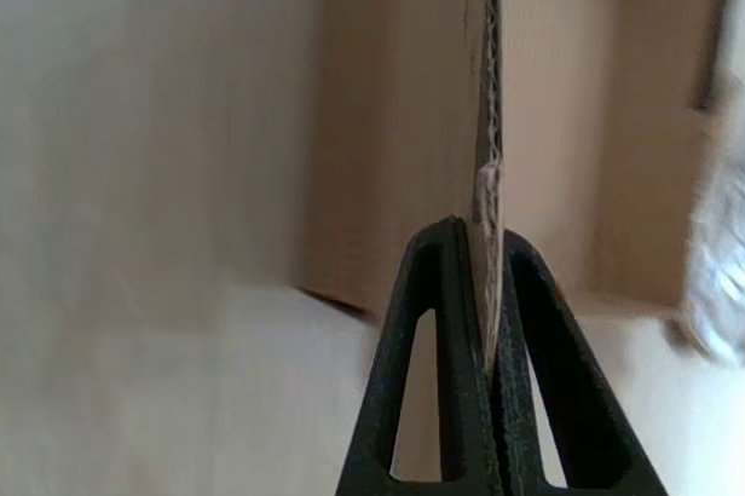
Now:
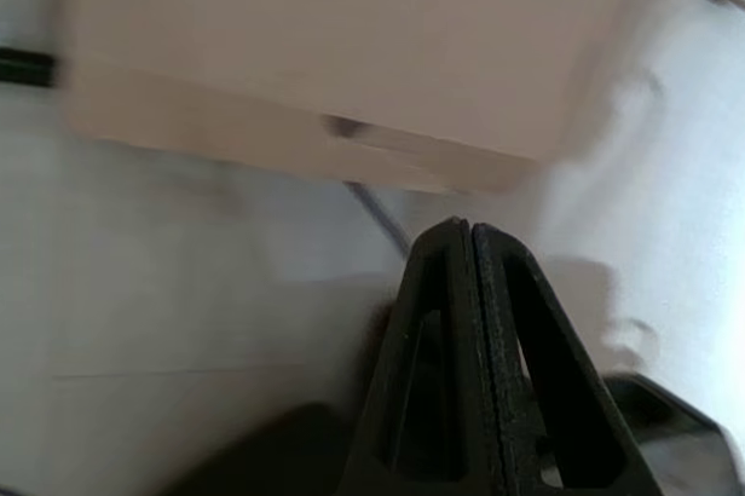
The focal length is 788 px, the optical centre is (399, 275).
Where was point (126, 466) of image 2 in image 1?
out of view
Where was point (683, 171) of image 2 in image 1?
[691, 487]
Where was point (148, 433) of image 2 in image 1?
out of view
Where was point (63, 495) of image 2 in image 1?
out of view
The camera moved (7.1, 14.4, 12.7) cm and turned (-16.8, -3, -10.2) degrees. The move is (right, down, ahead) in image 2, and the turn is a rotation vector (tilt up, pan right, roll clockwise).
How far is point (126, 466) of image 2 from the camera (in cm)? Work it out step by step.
In image 1: out of view, so can't triangulate
Depth ≈ 65.1 cm
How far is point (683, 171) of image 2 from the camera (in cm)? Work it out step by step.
In image 1: (691, 487)
Lens distortion: small
With the camera's turn undone = (691, 487) rotated by (16.8, 3, 10.2) degrees = (704, 304)
Shift in y = 304 − 171 = 133 px
Pixels from centre = 304 − 275 = 29 px
Depth = (focal length × move down − pixels from centre × move ahead) / shift = (788 × 14.4 − 29 × 12.7) / 133 = (11347.2 − 368.3) / 133 = 10978.9 / 133 = 82.5 cm
